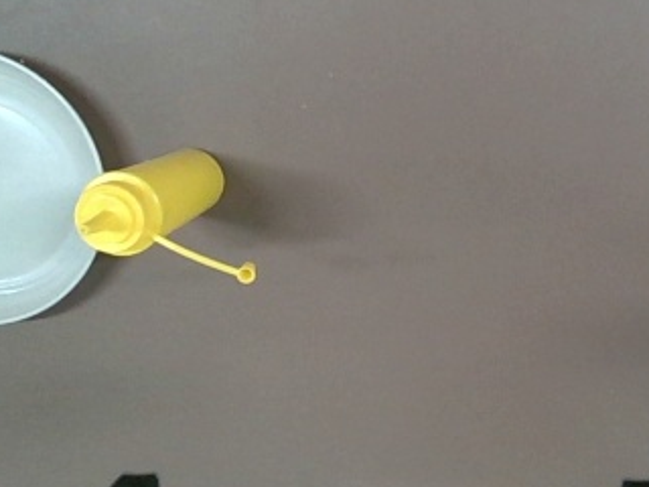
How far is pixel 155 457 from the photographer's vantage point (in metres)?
0.650

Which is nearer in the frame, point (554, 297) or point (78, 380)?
point (554, 297)

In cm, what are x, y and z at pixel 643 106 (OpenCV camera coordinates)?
(22.8, -9.8, 53.2)

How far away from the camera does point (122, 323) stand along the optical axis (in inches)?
24.65

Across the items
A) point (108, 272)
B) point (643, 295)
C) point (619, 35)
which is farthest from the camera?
point (108, 272)

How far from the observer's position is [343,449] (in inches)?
24.67

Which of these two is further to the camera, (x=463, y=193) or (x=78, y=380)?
(x=78, y=380)

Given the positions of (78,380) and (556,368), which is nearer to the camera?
(556,368)

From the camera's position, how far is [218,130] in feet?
1.903

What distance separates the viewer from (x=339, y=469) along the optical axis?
632 mm

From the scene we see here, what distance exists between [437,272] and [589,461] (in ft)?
0.645

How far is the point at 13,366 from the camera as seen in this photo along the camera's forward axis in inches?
25.47

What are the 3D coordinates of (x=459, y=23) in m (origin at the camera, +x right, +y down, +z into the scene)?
(0.094, -0.154, 0.537)

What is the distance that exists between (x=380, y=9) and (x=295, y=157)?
0.122 metres

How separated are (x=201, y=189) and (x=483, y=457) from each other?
11.77 inches

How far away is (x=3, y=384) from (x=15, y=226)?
128mm

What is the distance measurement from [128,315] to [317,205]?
16.8 cm

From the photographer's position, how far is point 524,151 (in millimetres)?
551

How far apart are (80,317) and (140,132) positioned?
5.92 inches

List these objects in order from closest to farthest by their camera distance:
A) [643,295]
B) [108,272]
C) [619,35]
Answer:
[619,35]
[643,295]
[108,272]

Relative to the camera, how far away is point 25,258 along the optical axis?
0.619 meters

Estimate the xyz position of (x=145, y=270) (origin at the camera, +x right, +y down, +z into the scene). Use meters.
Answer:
(-0.131, 0.020, 0.613)

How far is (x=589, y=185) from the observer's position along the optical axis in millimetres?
550
